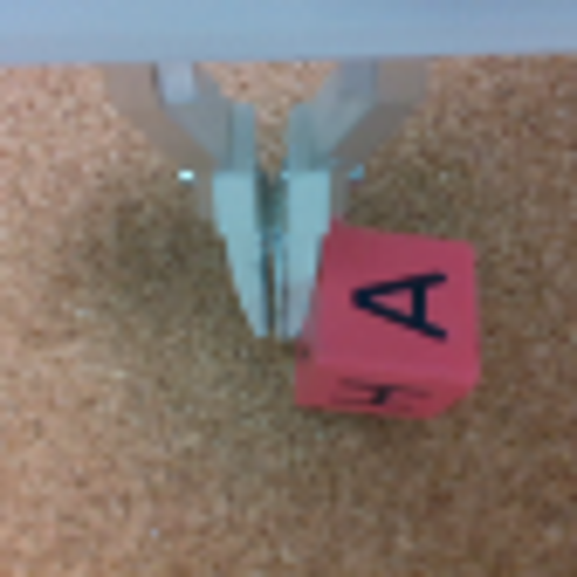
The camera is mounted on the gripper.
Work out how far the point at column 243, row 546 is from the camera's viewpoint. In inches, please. 6.9 in.
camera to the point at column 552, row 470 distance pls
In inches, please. 7.0 in.
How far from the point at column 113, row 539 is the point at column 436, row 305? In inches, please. 3.8 in.
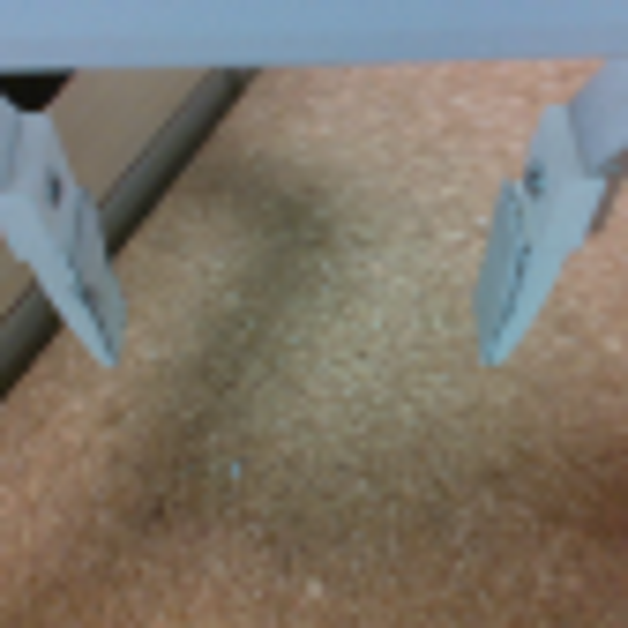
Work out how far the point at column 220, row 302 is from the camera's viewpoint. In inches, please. 12.4 in.
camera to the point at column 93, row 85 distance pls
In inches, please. 13.5 in.
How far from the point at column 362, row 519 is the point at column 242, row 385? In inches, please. 2.7 in.
